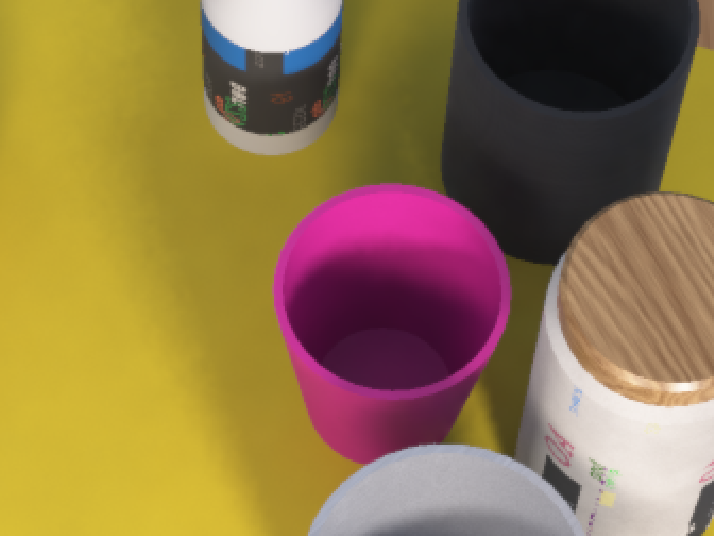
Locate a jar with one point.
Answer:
[649, 373]

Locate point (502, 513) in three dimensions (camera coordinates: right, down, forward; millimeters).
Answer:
(45, 76, 927)

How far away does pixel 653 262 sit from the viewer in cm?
87.9

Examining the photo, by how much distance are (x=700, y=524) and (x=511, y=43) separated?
18.8cm

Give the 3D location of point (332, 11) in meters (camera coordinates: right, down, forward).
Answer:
(-0.008, -0.085, 0.994)

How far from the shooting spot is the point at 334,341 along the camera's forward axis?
102.5cm

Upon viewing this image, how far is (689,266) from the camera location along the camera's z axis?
0.878 meters

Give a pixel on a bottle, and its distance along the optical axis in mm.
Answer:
[270, 18], 981 mm

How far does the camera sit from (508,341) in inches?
40.72

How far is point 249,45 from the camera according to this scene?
0.995 m

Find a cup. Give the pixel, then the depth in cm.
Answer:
[389, 315], 102.4 cm

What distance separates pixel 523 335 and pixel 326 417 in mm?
92

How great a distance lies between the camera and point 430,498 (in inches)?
36.58

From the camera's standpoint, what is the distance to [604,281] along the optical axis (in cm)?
87.5

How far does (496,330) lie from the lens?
943mm

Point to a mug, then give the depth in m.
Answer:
(566, 47), 1.061 m
